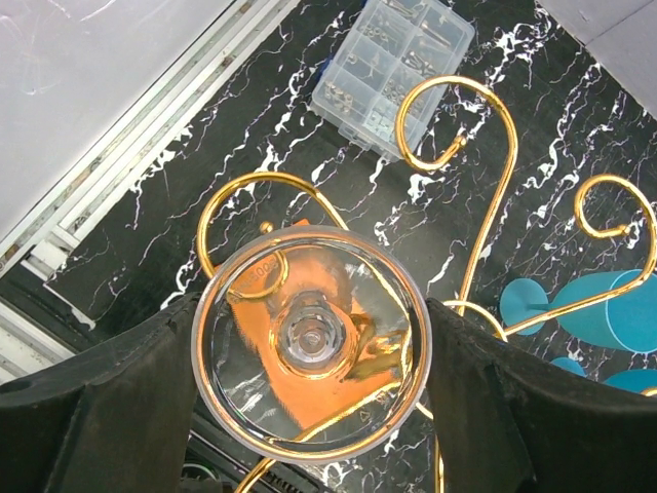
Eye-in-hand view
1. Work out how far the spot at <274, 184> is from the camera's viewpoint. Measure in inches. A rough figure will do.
~20 inches
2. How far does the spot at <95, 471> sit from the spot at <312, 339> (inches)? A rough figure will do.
~3 inches
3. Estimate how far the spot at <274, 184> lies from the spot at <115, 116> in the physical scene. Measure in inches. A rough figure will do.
~8 inches
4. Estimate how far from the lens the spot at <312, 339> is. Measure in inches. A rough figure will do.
~6 inches
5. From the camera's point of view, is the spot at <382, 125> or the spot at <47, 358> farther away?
The spot at <382, 125>
